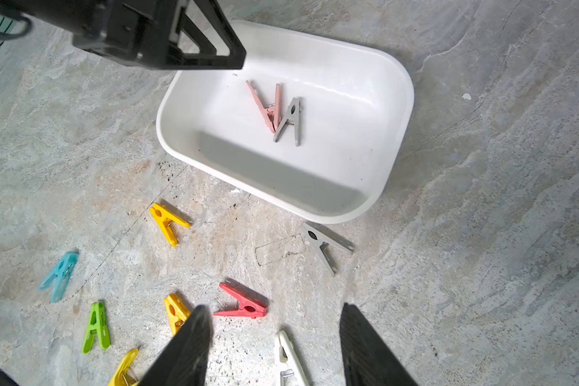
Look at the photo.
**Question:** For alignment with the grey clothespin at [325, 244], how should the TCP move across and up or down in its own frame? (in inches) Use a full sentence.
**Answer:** The gripper should go 2.2 inches to the right and 3.7 inches down.

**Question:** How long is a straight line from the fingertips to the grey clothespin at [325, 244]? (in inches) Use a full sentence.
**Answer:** The Euclidean distance from the gripper fingertips to the grey clothespin at [325, 244] is 7.1 inches.

